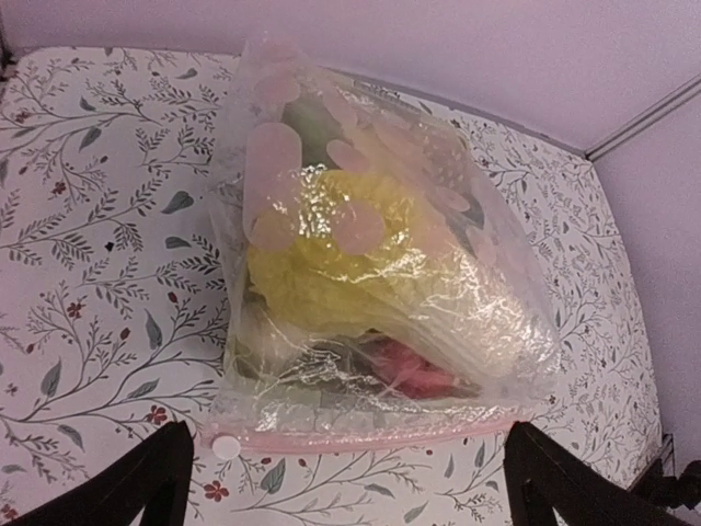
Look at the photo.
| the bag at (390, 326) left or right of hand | right |
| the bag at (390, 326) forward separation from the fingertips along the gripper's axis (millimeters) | 101 |
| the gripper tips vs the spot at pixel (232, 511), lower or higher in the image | higher |
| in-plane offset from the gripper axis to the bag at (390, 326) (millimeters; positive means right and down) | 23, 31 |
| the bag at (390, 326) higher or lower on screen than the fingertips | higher |
